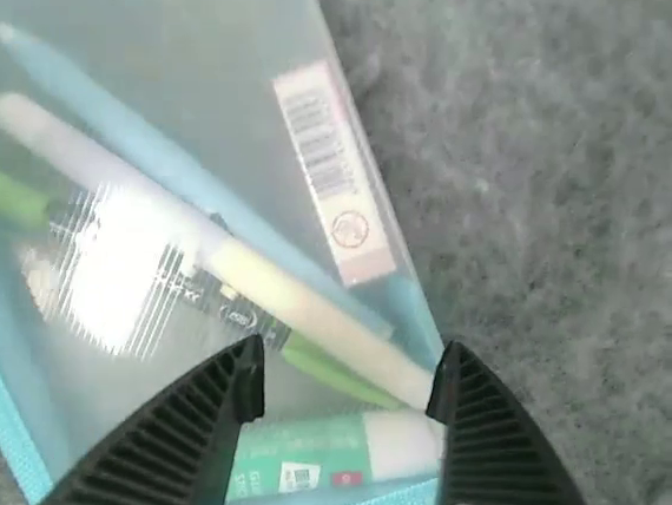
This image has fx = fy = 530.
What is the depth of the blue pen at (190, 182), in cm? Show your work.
Real size: about 1.1 cm
Edge pixels: (180, 196), (203, 168)
Size in the image = sqrt((203 - 180)^2 + (196 - 168)^2) = 36 px
Depth = focal length * real size / size in the image = 530 * 1.1 / 36 = 16.2 cm
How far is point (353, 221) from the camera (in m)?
0.165
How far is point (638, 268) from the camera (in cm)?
16.8
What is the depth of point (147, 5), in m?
0.156
